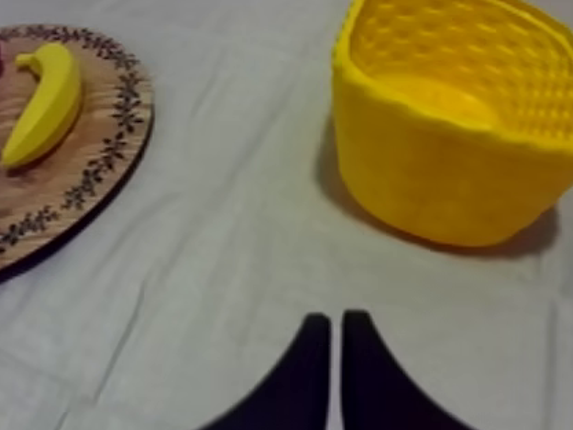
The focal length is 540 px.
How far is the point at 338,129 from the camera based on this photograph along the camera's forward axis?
1.049 feet

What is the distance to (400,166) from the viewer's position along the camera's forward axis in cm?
29.2

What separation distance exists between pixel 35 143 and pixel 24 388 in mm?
168

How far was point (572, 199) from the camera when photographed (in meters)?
0.392

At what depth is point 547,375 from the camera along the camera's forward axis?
0.284 meters

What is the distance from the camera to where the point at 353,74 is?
271 millimetres

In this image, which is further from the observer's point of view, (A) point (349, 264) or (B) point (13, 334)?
(A) point (349, 264)

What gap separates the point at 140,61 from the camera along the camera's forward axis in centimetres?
44.7

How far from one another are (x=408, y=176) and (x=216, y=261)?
0.123 metres

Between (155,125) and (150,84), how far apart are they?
0.038 metres

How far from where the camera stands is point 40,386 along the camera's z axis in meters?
0.250

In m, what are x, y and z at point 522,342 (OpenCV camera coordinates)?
(0.144, 0.079, 0.299)

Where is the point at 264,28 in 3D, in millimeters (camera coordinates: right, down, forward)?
(-25, -183, 502)

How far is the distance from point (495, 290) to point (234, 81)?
266mm

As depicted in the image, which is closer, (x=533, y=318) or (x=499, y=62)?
(x=533, y=318)

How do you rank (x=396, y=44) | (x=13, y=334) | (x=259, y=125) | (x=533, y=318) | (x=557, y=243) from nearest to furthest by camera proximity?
(x=13, y=334), (x=533, y=318), (x=557, y=243), (x=259, y=125), (x=396, y=44)

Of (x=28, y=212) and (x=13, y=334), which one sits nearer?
(x=13, y=334)

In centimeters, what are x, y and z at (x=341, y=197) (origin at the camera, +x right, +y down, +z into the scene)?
(3.7, -1.2, 36.2)

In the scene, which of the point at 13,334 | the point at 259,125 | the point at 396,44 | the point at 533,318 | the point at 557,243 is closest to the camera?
the point at 13,334

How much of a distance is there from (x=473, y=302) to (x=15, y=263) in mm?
285

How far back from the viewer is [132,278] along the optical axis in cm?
30.2

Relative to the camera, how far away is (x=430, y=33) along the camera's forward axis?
433mm

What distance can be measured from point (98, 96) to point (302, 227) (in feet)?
0.645
